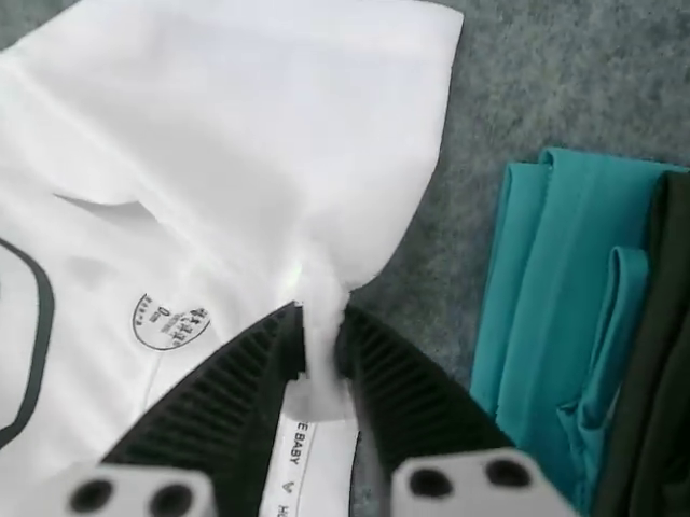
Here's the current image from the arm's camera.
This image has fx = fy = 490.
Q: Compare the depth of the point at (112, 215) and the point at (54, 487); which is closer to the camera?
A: the point at (54, 487)
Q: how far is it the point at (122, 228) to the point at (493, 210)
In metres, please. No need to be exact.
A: 0.12 m
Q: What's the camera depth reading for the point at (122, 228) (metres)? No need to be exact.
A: 0.15 m
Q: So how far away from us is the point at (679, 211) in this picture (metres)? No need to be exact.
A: 0.14 m
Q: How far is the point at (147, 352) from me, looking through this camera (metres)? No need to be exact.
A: 0.16 m
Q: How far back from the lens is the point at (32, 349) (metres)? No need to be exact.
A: 0.16 m
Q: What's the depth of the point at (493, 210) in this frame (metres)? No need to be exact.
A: 0.16 m
